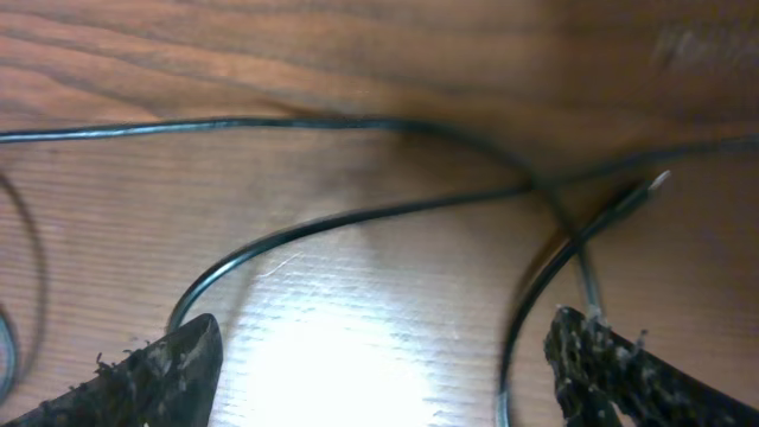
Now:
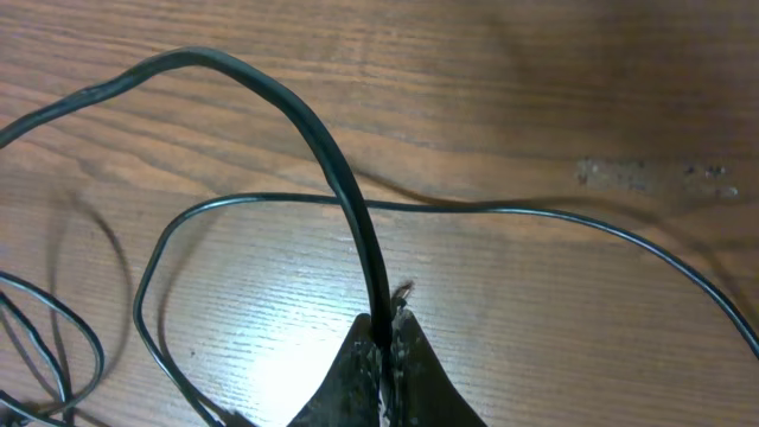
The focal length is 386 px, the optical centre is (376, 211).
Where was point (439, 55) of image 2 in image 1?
out of view
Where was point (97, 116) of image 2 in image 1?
out of view
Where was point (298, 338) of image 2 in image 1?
[276, 311]
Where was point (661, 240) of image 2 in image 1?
out of view
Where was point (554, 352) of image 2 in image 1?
[642, 307]
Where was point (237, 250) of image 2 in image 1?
[187, 193]
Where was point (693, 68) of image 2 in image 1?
out of view
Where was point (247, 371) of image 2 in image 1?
hidden
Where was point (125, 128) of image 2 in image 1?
[26, 37]
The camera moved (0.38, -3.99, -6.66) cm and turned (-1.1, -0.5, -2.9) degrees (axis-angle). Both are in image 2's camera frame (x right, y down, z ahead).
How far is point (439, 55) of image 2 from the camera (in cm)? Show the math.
In image 1: out of view, so can't triangulate
Depth ≈ 22.0 cm
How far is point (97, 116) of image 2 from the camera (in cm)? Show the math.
In image 1: out of view, so can't triangulate
Depth ≈ 24.8 cm
